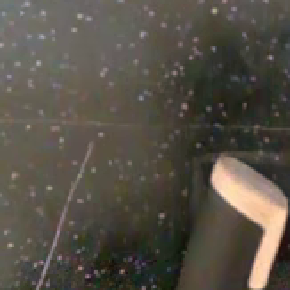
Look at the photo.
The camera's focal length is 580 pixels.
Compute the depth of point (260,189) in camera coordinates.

3.2in

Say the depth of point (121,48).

3.6in

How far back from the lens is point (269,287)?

3.7in

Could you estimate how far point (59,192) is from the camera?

3.8in

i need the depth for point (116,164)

3.7in

